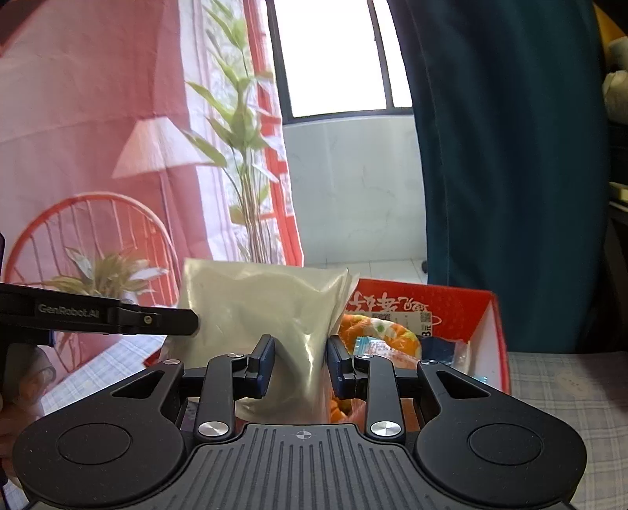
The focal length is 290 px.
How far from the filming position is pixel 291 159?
1.887 metres

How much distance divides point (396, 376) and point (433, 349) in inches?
8.10

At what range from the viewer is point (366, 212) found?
6.294ft

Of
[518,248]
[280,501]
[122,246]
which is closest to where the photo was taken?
[280,501]

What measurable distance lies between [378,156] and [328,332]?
73.47 inches

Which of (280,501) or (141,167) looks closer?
(280,501)

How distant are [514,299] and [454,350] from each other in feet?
0.577

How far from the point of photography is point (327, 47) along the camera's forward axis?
1.585 metres

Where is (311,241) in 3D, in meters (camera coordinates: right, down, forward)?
(0.078, -0.240, 2.095)

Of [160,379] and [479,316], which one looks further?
[479,316]

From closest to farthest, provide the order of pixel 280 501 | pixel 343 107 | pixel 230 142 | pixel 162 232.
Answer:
pixel 280 501
pixel 162 232
pixel 230 142
pixel 343 107

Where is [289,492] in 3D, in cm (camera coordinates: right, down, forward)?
(-0.2, 3.8, 4.1)

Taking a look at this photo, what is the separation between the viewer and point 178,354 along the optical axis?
0.165m

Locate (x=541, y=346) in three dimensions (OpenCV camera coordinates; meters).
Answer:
(0.373, 0.111, 0.328)

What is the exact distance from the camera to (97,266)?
471 mm

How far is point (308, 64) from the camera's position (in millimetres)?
1661

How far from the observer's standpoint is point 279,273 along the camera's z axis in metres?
0.162

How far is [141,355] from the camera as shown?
0.461 m

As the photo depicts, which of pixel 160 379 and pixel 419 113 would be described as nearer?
pixel 160 379

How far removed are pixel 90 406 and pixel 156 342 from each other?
1.654 ft

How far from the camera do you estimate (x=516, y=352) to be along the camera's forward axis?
1.160 feet

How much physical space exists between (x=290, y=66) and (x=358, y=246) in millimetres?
1396

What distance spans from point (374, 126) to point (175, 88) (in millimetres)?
1472
